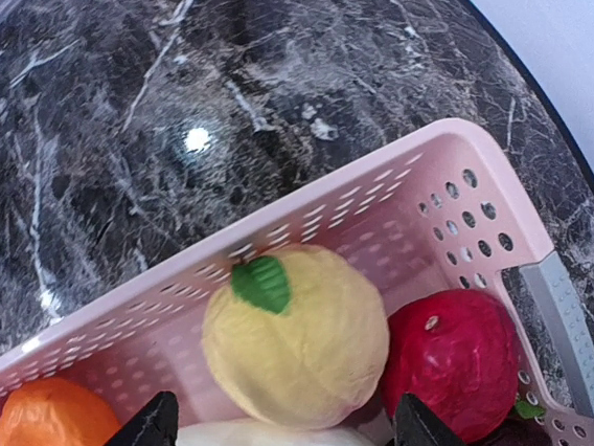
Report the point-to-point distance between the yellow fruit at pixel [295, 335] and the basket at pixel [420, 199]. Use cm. 10.2 cm
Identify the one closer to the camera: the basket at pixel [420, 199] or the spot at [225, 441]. the spot at [225, 441]
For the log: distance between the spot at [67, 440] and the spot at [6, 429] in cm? 3.8 cm
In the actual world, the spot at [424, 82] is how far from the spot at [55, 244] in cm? 26.2 cm
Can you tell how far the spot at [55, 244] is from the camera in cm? 19.1 cm
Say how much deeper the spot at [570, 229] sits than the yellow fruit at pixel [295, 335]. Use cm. 9.1 cm
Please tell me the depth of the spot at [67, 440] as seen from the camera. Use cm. 11.8 cm
